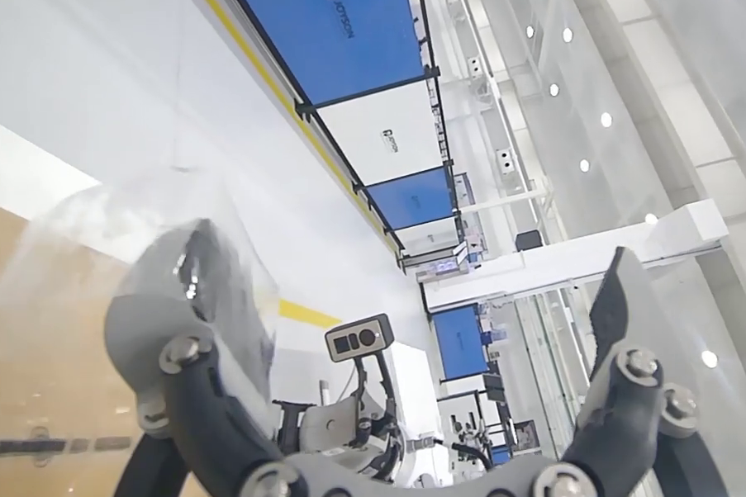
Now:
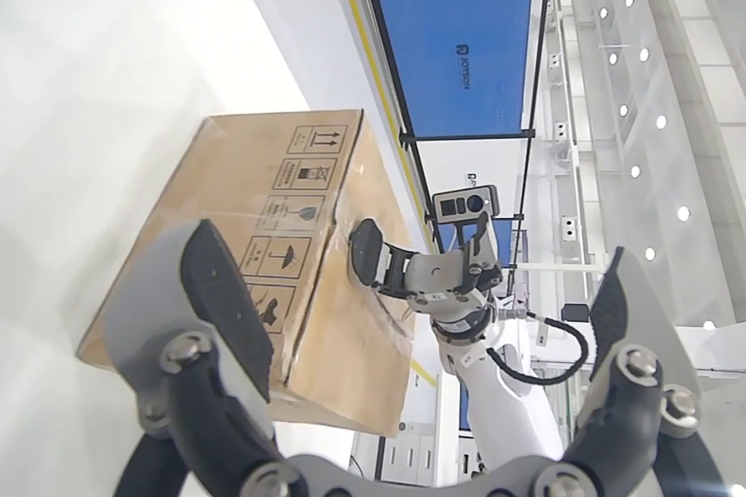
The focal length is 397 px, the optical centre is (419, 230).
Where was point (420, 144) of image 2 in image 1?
[322, 111]
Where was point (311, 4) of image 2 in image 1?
out of view
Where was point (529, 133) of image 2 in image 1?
[434, 71]
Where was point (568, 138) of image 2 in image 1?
[484, 71]
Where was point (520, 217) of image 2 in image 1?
[450, 163]
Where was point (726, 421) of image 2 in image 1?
[683, 298]
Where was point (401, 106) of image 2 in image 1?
[287, 74]
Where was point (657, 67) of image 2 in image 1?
out of view
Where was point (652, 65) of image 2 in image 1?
out of view
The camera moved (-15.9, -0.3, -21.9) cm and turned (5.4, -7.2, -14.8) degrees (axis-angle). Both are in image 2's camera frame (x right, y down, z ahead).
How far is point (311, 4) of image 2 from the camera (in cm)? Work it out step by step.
Same point in image 1: out of view, so can't triangulate
Depth by eye ≈ 188.7 cm
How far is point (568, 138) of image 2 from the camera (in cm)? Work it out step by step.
Same point in image 1: (484, 71)
Lens distortion: small
With the camera's turn undone = (484, 71) rotated by (-5.4, 7.2, 14.8) degrees = (568, 136)
Shift in y = 136 − 138 = -2 px, too small to triangulate
Depth by eye ≈ 700.2 cm
